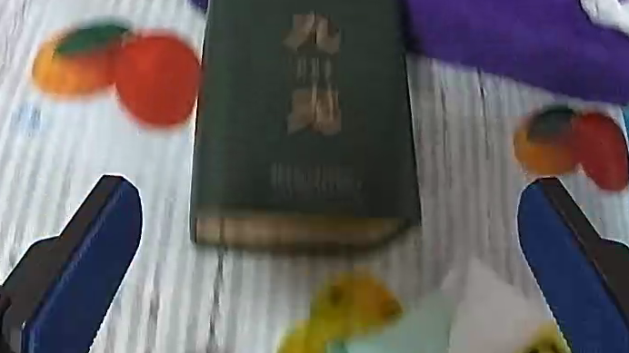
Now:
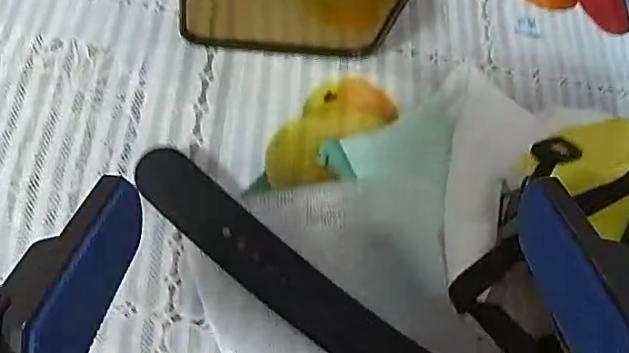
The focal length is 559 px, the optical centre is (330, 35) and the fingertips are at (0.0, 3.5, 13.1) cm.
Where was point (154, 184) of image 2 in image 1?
out of view
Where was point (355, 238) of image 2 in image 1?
out of view
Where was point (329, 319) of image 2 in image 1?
out of view
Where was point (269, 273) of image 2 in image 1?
out of view
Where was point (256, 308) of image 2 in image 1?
out of view
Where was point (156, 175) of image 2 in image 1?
out of view
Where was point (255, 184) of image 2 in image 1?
out of view
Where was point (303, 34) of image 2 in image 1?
[309, 237]
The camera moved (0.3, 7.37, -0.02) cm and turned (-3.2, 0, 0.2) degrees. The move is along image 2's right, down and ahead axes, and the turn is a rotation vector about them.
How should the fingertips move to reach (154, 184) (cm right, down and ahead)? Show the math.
Match in image 1: out of view, so can't triangulate
Depth by eye: about 17.7 cm
Right of the camera: about -5.9 cm
Down from the camera: about 5.0 cm
Offset = (right, down, depth) - fingertips = (-5.9, 5.0, 17.7) - (0.0, 3.5, 13.1) = (-5.9, 1.5, 4.6) cm
Between the fingers? no
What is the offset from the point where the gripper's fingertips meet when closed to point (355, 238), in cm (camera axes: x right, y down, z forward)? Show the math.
Match in image 1: out of view, so can't triangulate
Depth by eye: about 18.3 cm
Right of the camera: about 0.9 cm
Down from the camera: about 7.0 cm
Offset = (right, down, depth) - fingertips = (0.9, 7.0, 18.3) - (0.0, 3.5, 13.1) = (0.9, 3.5, 5.2) cm
Between the fingers? no
